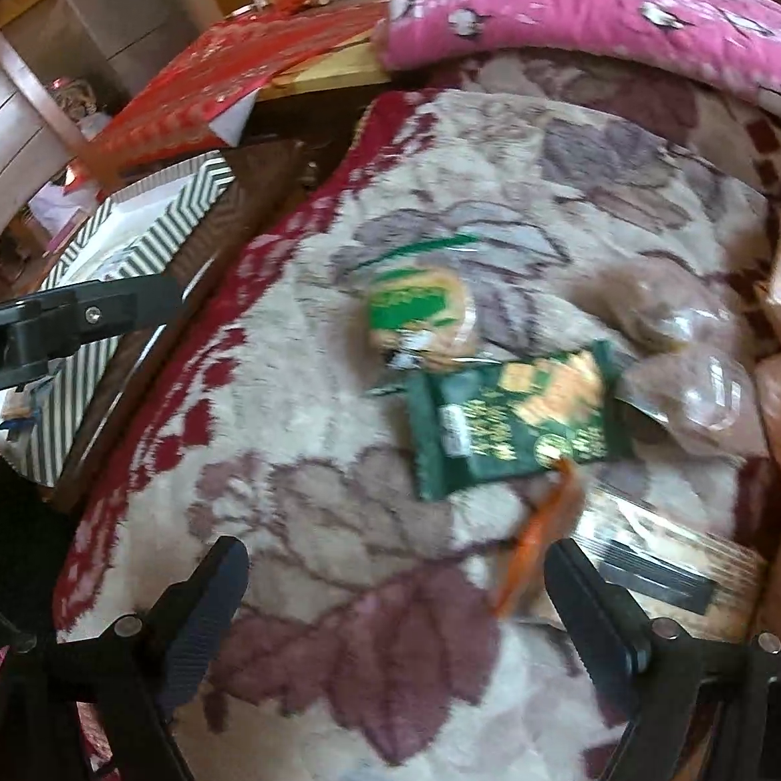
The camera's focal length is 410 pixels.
the dark green packet measured width: 1.9 inches
depth of the floral blanket at (366, 697): 5.8 inches
